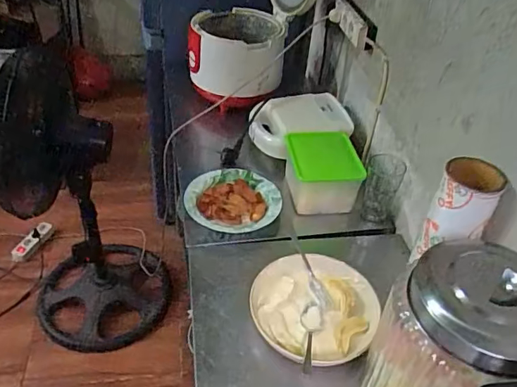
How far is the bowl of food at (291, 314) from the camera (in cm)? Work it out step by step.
Endpoints: (249, 308), (381, 308)
Actual span ≈ 23.5 cm
Span in pixels = 381 − 249 = 132 px
Focal length ≈ 480 px
Distance = focal length × actual span ÷ span in pixels = 480 × 23.5 ÷ 132 = 85.5 cm
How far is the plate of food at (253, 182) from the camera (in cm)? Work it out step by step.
Endpoints: (182, 200), (282, 200)
Actual span ≈ 22.0 cm
Span in pixels = 282 − 182 = 100 px
Distance = focal length × actual span ÷ span in pixels = 480 × 22.0 ÷ 100 = 105.6 cm
